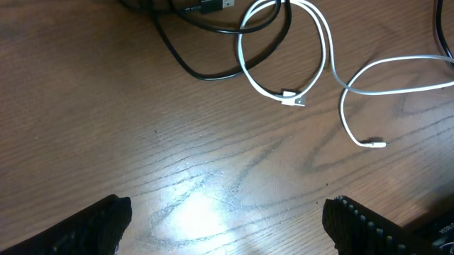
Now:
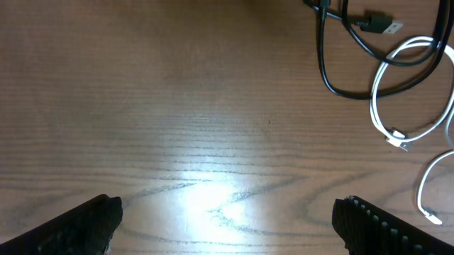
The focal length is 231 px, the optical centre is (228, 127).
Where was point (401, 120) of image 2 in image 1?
[287, 79]
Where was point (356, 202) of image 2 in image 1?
on the gripper
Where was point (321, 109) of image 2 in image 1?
[202, 99]
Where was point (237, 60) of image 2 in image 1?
[94, 87]
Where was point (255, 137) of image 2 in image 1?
[148, 152]
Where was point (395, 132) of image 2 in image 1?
[284, 93]
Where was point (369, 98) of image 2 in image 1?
[243, 71]
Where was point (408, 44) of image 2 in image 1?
[254, 9]
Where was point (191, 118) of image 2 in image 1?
[75, 159]
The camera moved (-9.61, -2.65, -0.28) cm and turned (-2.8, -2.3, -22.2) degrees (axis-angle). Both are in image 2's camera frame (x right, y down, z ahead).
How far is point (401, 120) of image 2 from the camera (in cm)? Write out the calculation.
Same point in image 1: (287, 79)
Lens distortion: small
With the camera's turn undone = (287, 79) rotated by (2.8, 2.3, 22.2) degrees = (314, 95)
Parallax in x = 314 - 401 = -87 px
Pixels from centre = 314 - 228 = 86 px
Depth = (focal length * move right - pixels from centre * move ahead) / parallax = (231 * (-9.61) - 86 * (-0.28)) / (-87) = (-2219.91 - (-24.08)) / (-87) = -2195.83 / (-87) = 25.2 cm
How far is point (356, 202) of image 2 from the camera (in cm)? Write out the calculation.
Same point in image 1: it moves with the camera, so can't triangulate
Depth by eye ≈ 8.6 cm
